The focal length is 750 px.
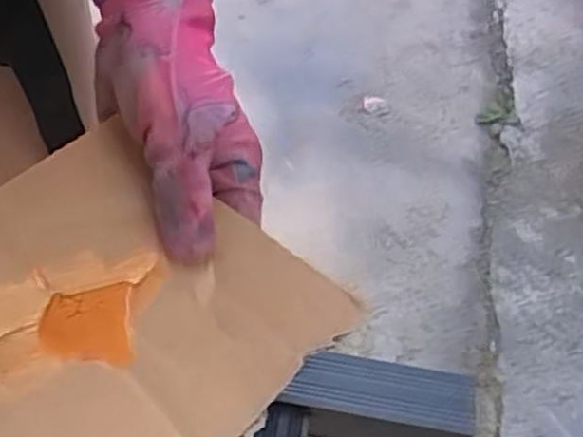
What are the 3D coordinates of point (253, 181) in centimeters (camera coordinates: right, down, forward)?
(-1.7, -1.6, 32.8)

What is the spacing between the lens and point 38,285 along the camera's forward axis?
30.3 centimetres

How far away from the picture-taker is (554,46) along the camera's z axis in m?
1.392

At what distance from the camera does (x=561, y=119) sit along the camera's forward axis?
1.315m

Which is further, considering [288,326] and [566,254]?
[566,254]

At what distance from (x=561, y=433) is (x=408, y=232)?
0.365m

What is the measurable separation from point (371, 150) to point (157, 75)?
97.8 cm

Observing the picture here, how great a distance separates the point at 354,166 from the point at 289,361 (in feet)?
3.229

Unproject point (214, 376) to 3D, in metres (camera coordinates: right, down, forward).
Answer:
(-0.030, 0.060, 0.283)

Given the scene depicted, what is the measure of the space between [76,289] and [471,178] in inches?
39.93

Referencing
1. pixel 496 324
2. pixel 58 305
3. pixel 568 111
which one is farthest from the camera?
pixel 568 111

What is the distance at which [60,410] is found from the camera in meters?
0.274

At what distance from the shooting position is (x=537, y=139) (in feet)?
4.222

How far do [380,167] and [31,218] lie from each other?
966mm

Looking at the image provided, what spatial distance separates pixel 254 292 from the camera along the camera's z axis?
302 mm

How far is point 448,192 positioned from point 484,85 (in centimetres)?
26.6

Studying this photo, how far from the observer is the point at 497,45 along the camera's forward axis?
55.35 inches

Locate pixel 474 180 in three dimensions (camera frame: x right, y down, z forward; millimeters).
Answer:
(297, -61, 1235)

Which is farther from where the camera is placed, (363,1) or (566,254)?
(363,1)

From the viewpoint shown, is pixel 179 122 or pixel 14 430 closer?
pixel 14 430

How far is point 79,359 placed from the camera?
287 millimetres

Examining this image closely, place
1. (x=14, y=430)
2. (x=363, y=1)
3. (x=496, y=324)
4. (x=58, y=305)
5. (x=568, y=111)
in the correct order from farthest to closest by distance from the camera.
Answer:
1. (x=363, y=1)
2. (x=568, y=111)
3. (x=496, y=324)
4. (x=58, y=305)
5. (x=14, y=430)

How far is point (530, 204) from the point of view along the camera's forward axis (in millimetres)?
1219
